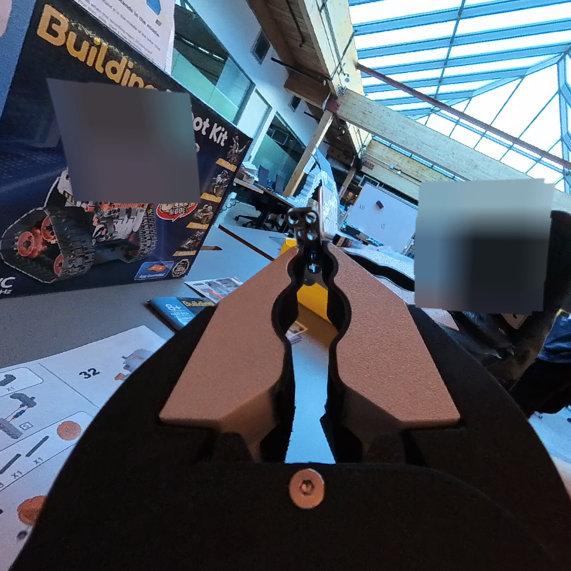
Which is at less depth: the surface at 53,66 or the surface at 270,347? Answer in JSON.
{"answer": "surface at 270,347"}

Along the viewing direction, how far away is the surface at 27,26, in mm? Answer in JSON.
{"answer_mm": 189}

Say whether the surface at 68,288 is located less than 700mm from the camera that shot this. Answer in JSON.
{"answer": true}

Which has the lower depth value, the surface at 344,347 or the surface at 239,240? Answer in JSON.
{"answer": "surface at 344,347"}

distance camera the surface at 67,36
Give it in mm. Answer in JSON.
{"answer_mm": 204}

